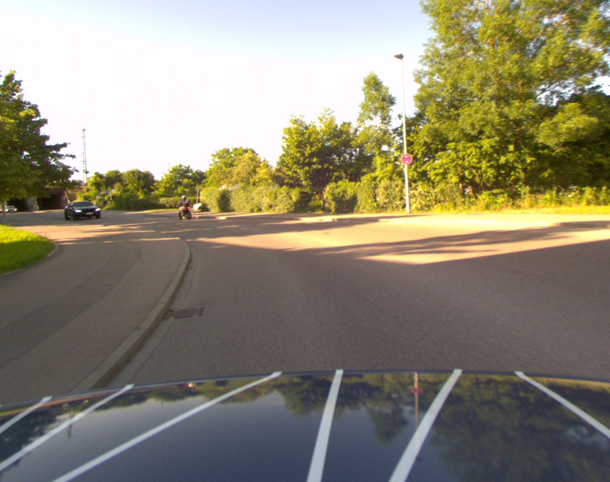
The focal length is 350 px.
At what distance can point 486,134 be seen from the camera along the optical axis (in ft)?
44.9

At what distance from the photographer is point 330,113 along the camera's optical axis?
2355cm

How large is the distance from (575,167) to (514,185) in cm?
290

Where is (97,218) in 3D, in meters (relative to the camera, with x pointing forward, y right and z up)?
(34.29, -18.68, 2.26)

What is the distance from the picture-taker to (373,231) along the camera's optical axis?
1339cm

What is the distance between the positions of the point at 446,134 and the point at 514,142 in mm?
3511

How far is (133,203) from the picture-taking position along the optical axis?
52.0 m

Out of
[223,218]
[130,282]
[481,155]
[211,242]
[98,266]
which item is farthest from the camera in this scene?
[223,218]

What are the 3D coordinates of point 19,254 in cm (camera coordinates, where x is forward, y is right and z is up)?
(1044, -759, -27)

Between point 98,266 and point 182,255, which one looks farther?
point 182,255

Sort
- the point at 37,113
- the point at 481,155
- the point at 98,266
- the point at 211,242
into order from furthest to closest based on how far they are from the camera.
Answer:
1. the point at 37,113
2. the point at 481,155
3. the point at 211,242
4. the point at 98,266

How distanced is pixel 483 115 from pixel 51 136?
20.5m

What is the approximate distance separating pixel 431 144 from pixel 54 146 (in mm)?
20992

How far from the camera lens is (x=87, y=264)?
9.55 m

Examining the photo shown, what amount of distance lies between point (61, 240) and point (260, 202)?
48.4 ft

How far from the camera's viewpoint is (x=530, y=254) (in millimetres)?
7382

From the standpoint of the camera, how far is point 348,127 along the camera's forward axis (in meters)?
22.4

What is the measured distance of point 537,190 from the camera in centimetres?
1650

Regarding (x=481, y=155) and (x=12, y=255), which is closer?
(x=12, y=255)

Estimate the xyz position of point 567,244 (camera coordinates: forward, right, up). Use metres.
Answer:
(8.07, 6.52, -0.11)

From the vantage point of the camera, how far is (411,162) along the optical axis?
18124 millimetres

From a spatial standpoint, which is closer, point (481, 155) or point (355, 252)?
point (355, 252)

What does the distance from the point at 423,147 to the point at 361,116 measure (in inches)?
151
